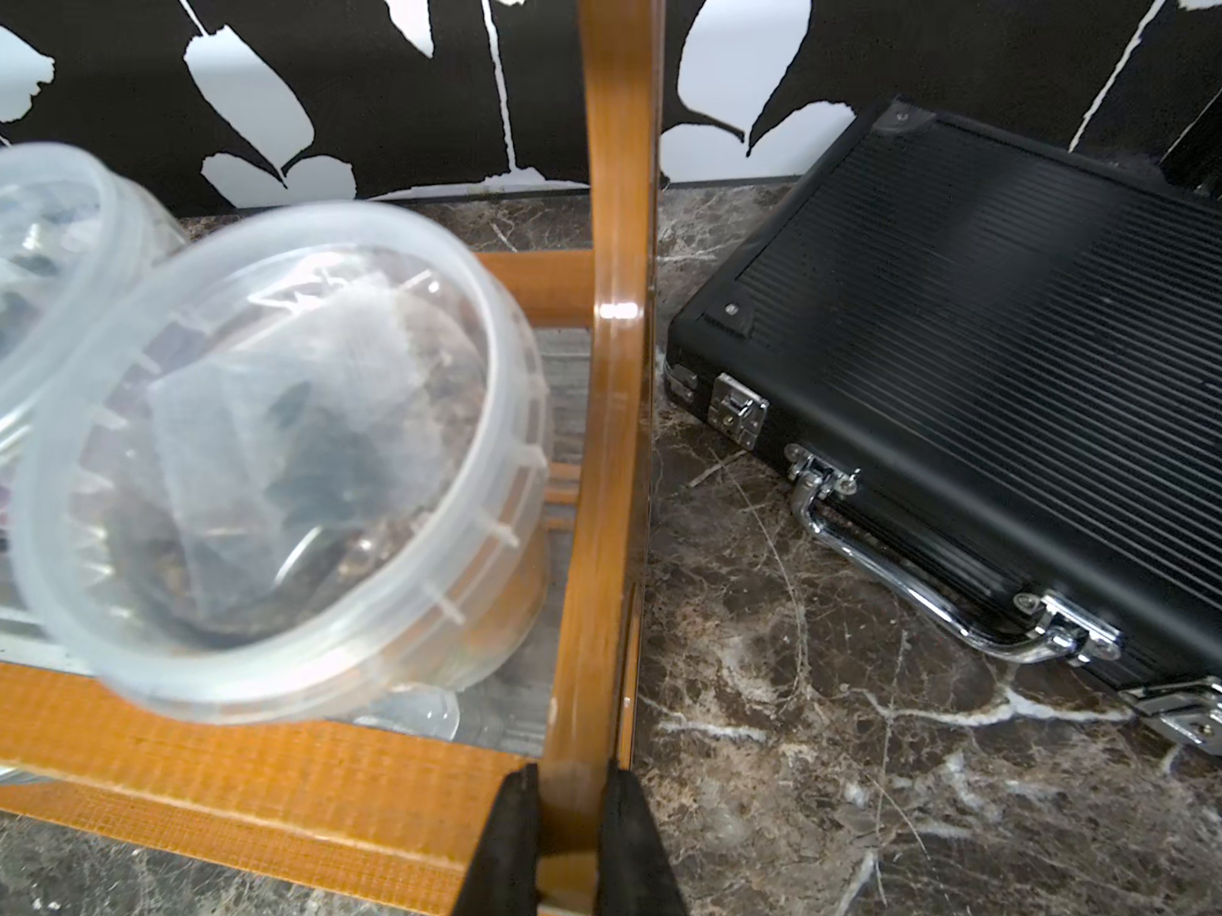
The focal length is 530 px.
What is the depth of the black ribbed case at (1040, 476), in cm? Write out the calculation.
Physical span ≈ 22.1 cm
Opposite edges: (961, 640), (1181, 191)
Apparent span = sqrt((1181 - 961)^2 + (640 - 191)^2) = 500 px
Distance = focal length * physical span / apparent span = 530 * 22.1 / 500 = 23.4 cm
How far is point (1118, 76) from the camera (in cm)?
31.8
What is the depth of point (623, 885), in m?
0.066
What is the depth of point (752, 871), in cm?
22.0
